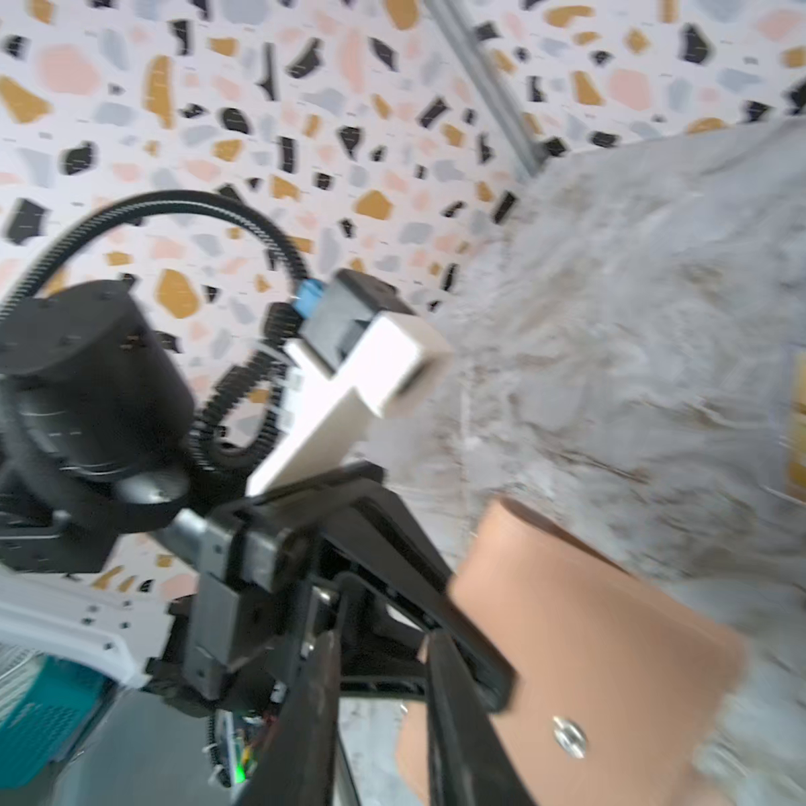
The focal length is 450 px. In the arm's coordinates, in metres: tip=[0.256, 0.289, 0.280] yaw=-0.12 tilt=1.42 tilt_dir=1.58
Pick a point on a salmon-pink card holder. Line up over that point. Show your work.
Salmon-pink card holder: pixel (606, 649)
Going straight down, the gripper lands at: (558, 760)
Offset right in the image ≈ 0.027 m
Offset up in the image ≈ 0.015 m
Image right, in the arm's axes = (cos(yaw), sin(yaw)) = (cos(-0.12), sin(-0.12)) = (0.993, -0.120)
Image up, in the arm's axes = (-sin(yaw), cos(yaw)) = (0.120, 0.993)
Move = offset right * image right + offset up * image up = 0.027 * (0.993, -0.120) + 0.015 * (0.120, 0.993) = (0.029, 0.012) m
Goal = tip + move = (0.256, 0.289) + (0.029, 0.012) = (0.285, 0.301) m
Distance to move = sqrt(0.029^2 + 0.012^2) = 0.031 m
Lined up before moving (within 0.02 m)? 0.031 >= 0.02, so no
